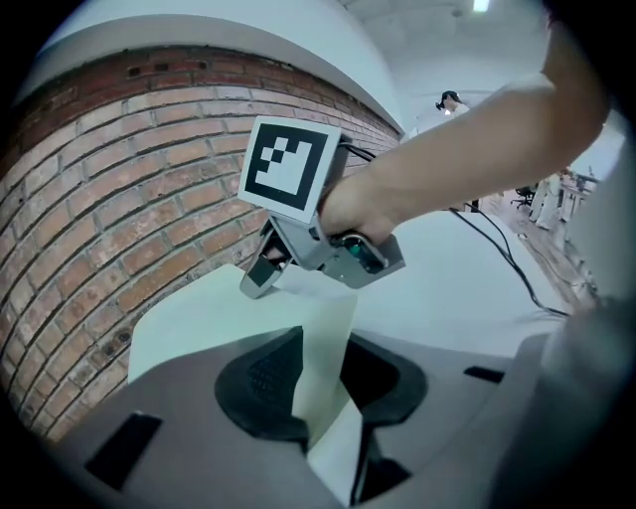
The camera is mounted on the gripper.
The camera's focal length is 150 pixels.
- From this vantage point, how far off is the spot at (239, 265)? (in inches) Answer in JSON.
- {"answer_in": 16.3}
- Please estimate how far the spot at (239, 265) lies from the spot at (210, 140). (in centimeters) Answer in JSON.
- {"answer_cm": 36.0}
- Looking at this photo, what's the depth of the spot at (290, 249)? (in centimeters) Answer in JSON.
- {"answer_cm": 11.5}
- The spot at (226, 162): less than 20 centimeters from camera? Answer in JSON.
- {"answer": false}
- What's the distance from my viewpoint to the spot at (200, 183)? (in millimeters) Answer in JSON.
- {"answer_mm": 295}
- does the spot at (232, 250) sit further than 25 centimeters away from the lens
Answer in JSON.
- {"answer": true}
